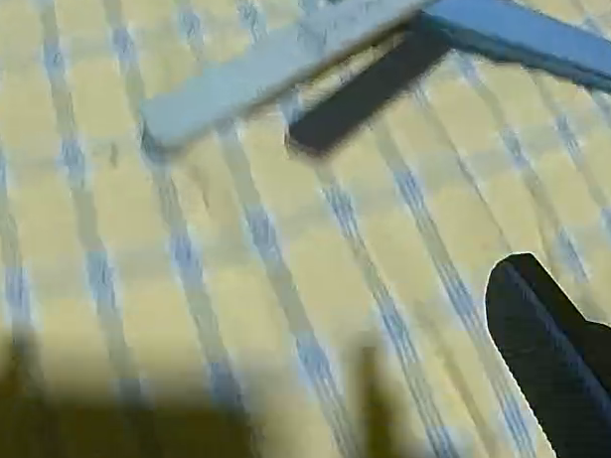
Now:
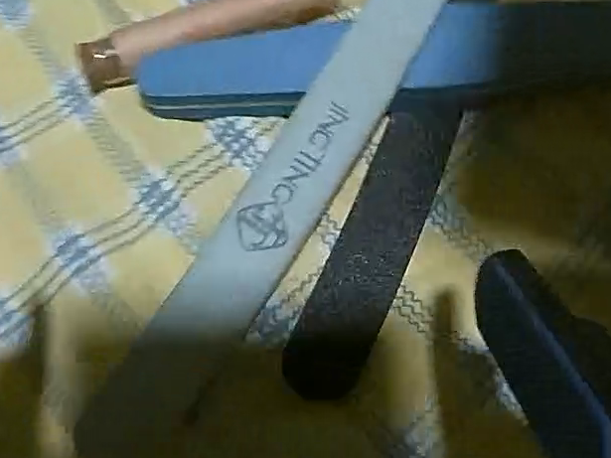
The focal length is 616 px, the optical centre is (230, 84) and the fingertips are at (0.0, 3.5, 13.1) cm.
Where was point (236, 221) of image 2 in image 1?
[294, 27]
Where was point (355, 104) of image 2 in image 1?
[388, 1]
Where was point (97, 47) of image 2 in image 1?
out of view
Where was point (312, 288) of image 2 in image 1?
[322, 100]
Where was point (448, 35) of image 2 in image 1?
[463, 0]
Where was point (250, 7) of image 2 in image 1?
out of view
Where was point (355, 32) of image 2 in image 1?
out of view
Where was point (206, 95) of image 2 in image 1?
out of view
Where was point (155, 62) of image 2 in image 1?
out of view
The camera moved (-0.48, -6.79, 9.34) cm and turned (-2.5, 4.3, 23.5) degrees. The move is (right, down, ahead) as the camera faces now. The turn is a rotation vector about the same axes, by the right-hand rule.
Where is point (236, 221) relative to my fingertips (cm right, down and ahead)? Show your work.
Match in image 1: (294, 27)
Lens distortion: small
With the camera's turn undone = (294, 27) rotated by (2.5, -4.3, -23.5) degrees = (216, -11)
Disparity in y = -11 − 221 = -232 px
Pixels from centre = -11 − 84 = -95 px
Depth = (focal length × move down − pixels from centre × move ahead) / disparity = (616 × (-6.79) − (-95) × 9.34) / (-232) = (-4182.64 − (-887.3)) / (-232) = -3295.34 / (-232) = 14.2 cm
Right of the camera = (x − centre x) × depth / focal length = (236 − 230) × 14.2 / 616 = 0.1 cm
Down from the camera = (y − centre y) × depth / focal length = (221 − 84) × 14.2 / 616 = 3.2 cm
Offset = (right, down, depth) − fingertips = (0.1, 3.2, 14.2) − (0.0, 3.5, 13.1) = (0.1, -0.3, 1.1) cm
Between the fingers? maybe
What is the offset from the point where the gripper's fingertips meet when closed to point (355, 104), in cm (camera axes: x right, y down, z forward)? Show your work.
Match in image 1: (388, 1)
Lens distortion: small
With the camera's turn undone = (388, 1) rotated by (2.5, -4.3, -23.5) degrees = (291, -71)
Disparity in y = -71 − 104 = -175 px
Pixels from centre = -71 − 84 = -155 px
Depth = (focal length × move down − pixels from centre × move ahead) / disparity = (616 × (-6.79) − (-155) × 9.34) / (-175) = (-4182.64 − (-1447.7)) / (-175) = -2734.94 / (-175) = 15.6 cm
Right of the camera = (x − centre x) × depth / focal length = (355 − 230) × 15.6 / 616 = 3.2 cm
Down from the camera = (y − centre y) × depth / focal length = (104 − 84) × 15.6 / 616 = 0.5 cm
Offset = (right, down, depth) − fingertips = (3.2, 0.5, 15.6) − (0.0, 3.5, 13.1) = (3.2, -3.0, 2.5) cm
Between the fingers? no
